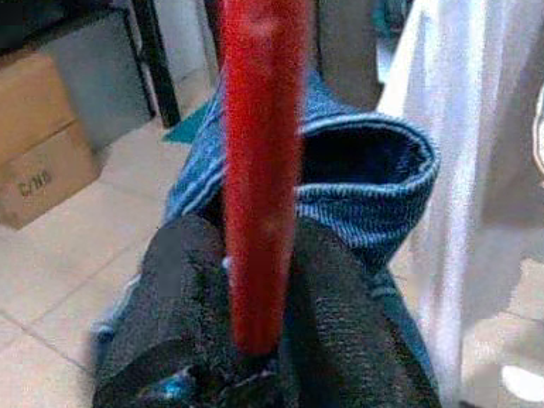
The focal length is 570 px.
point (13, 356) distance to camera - 44 in
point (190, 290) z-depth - 3 in
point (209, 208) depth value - 4 in
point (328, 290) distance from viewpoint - 3 in
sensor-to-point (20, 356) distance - 44 in
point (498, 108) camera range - 22 in
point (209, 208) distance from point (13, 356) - 47 in
